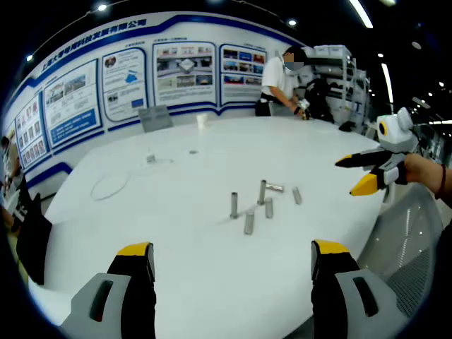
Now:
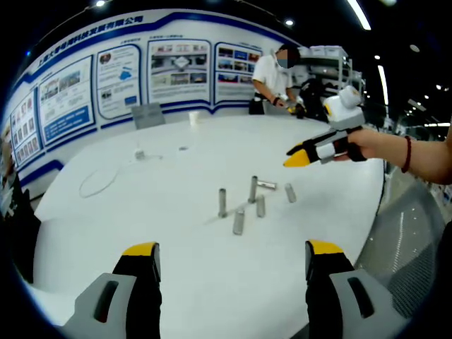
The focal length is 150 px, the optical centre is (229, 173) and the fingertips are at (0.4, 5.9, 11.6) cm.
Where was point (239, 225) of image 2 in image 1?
[250, 226]
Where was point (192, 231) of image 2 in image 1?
[205, 232]
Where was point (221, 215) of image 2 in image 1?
[233, 216]
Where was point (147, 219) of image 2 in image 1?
[161, 222]
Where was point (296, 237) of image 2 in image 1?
[302, 237]
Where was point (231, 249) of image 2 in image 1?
[240, 249]
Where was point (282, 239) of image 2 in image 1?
[289, 238]
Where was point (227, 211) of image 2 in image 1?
[238, 213]
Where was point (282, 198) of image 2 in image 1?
[289, 200]
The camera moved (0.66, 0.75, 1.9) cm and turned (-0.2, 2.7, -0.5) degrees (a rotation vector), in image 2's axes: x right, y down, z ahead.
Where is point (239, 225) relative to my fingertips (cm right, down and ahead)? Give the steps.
Same point in image 1: (250, 226)
Lens distortion: small
With the camera's turn undone = (250, 226) rotated by (0.2, -2.7, 0.5) degrees = (242, 225)
Shift in x = 242 - 239 = 3 px, too small to triangulate
Estimated depth ≈ 24.6 cm
Right of the camera ≈ 1.7 cm
Down from the camera ≈ 8.9 cm
From the fingertips = (right, down, depth) - fingertips = (1.7, 8.9, 24.6) - (0.4, 5.9, 11.6) = (1.3, 3.0, 13.0) cm
Would closing now pinch that exact spot? no
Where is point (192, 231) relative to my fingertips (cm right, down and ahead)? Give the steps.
Same point in image 1: (205, 232)
Lens distortion: small
With the camera's turn undone = (205, 232) rotated by (0.2, -2.7, 0.5) degrees = (197, 232)
Shift in x = 197 - 192 = 5 px, too small to triangulate
Estimated depth ≈ 23.4 cm
Right of the camera ≈ -6.3 cm
Down from the camera ≈ 9.8 cm
From the fingertips = (right, down, depth) - fingertips = (-6.3, 9.8, 23.4) - (0.4, 5.9, 11.6) = (-6.7, 3.9, 11.8) cm
Would closing now pinch that exact spot? no
